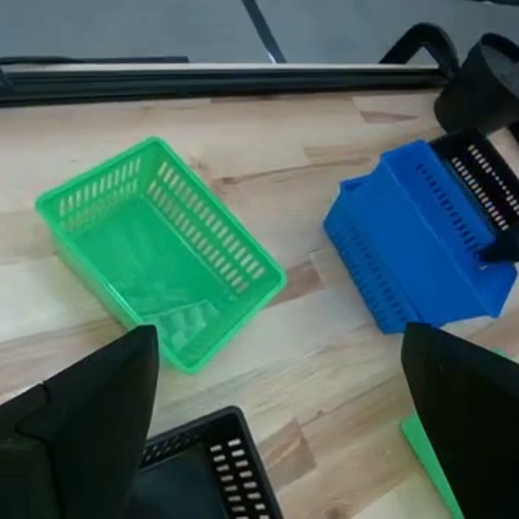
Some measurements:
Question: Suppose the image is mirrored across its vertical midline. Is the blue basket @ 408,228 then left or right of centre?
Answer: Left

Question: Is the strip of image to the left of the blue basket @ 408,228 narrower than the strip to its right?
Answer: No

